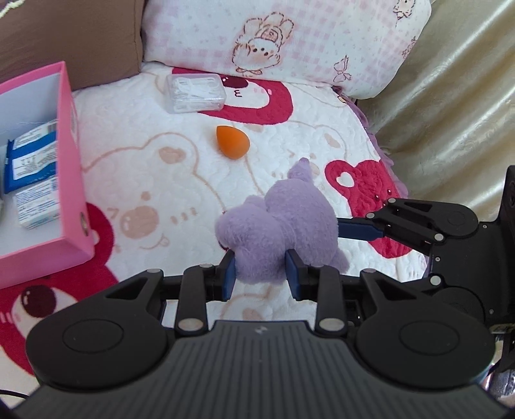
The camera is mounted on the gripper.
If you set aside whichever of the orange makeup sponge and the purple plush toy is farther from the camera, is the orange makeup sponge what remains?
no
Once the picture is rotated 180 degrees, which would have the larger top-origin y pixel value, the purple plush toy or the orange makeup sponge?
the orange makeup sponge
